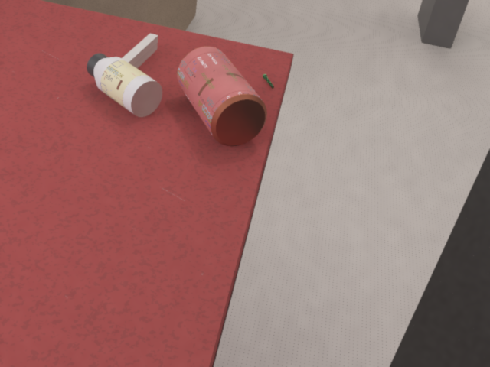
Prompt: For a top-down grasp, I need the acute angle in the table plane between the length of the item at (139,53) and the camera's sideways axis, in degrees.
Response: 74

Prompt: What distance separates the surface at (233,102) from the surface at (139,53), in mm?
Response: 209

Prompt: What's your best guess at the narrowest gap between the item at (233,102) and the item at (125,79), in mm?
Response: 27

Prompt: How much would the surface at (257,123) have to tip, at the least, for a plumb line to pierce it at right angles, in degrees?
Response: 90

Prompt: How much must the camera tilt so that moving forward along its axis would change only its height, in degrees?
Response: 54

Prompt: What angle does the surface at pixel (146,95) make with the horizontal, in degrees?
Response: 90

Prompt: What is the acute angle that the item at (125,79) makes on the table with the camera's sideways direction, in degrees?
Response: 44

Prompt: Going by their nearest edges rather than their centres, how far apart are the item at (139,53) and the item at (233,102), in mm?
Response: 71

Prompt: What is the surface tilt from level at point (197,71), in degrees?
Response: 48

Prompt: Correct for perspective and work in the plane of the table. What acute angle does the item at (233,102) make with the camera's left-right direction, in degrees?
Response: 67

